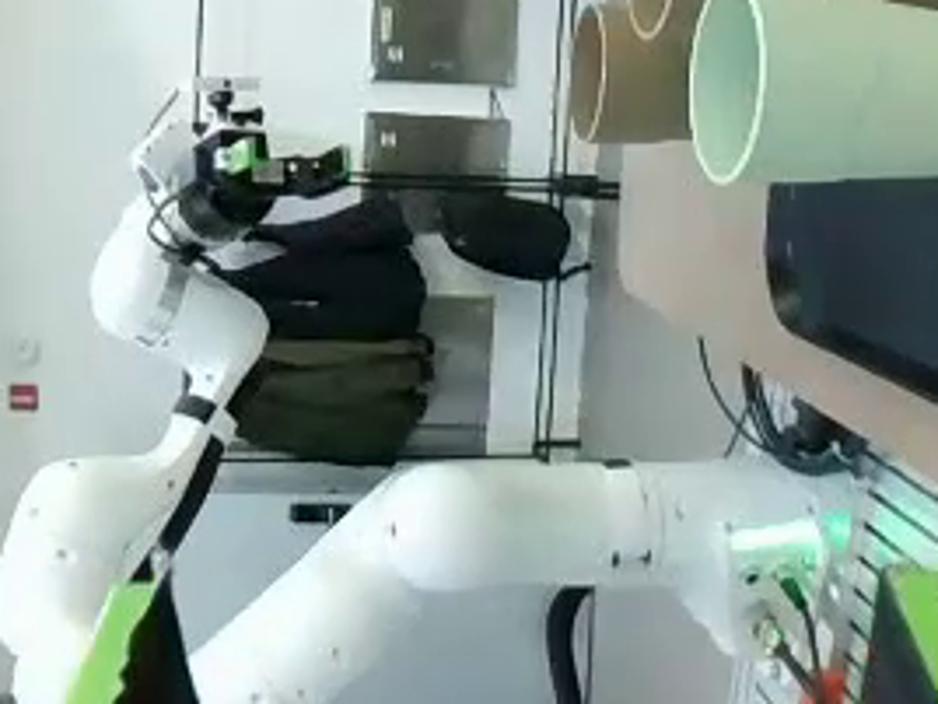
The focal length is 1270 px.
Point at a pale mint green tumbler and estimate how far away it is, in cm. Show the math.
Pixel: (817, 89)
Endpoints: (882, 1), (882, 176)
Size in the image = 176 - 1 = 175 px
Physical size ~ 7.2 cm
Depth = focal length * physical size / size in the image = 1270 * 7.2 / 175 = 52.3 cm
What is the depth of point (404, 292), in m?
4.245
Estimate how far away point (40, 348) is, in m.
4.259
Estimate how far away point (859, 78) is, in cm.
48.1
